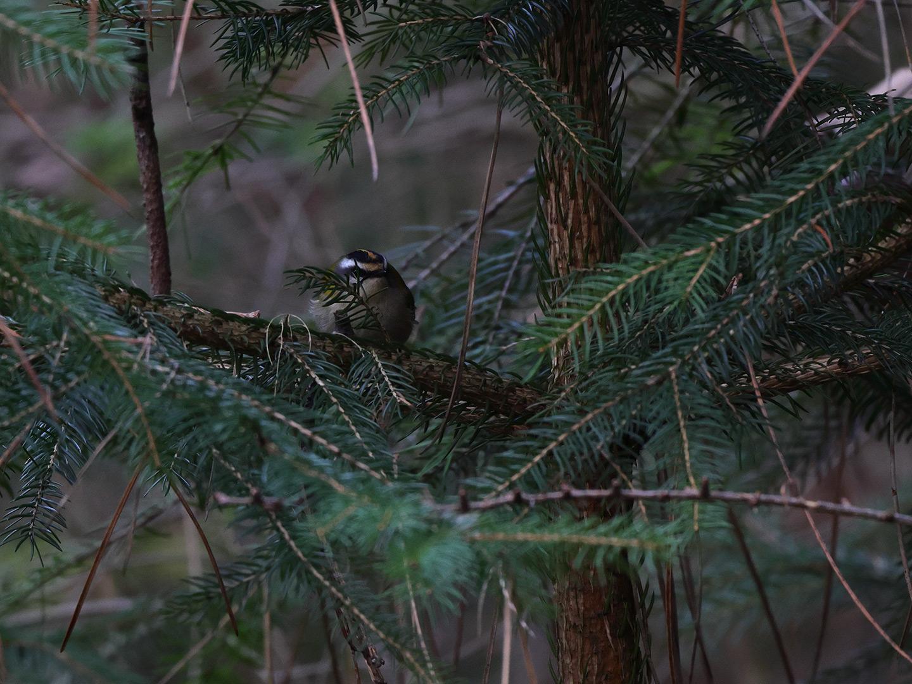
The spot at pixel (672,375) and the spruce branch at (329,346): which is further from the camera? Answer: The spruce branch at (329,346) is deeper.
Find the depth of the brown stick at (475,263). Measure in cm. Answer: The camera is 67 centimetres from the brown stick at (475,263).
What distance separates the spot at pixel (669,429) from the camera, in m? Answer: Looks like 0.60 metres.
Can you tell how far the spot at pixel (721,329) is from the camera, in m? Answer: Depth: 0.61 metres.
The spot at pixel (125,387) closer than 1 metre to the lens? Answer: Yes
